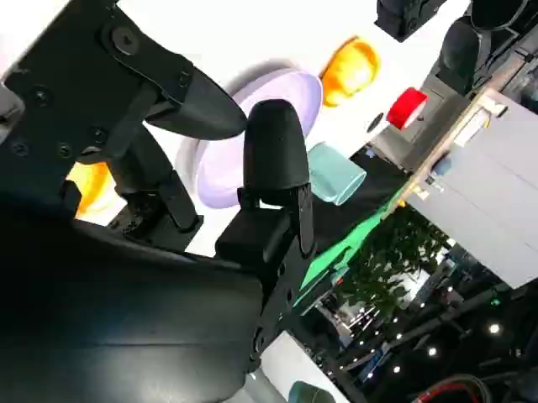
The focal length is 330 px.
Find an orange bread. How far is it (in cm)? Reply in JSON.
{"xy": [349, 69], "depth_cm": 40.4}
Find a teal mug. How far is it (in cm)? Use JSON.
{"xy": [335, 179], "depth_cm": 56.3}
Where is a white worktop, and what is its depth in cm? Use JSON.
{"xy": [252, 34], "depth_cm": 27.8}
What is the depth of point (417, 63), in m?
0.679
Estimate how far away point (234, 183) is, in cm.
42.3
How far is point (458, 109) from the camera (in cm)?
189.8
